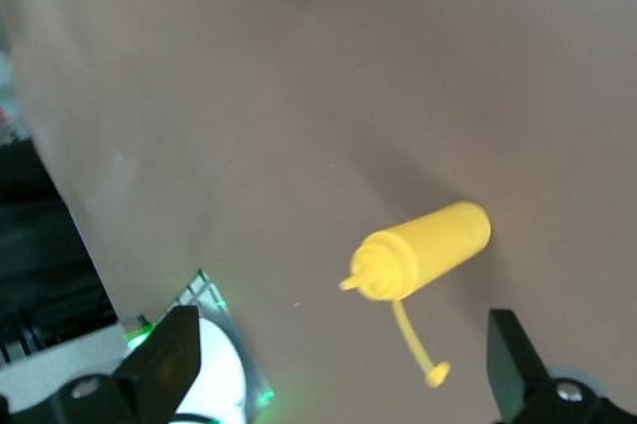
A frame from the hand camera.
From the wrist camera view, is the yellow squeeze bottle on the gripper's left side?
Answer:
nope
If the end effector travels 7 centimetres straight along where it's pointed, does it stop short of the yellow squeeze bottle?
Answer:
yep
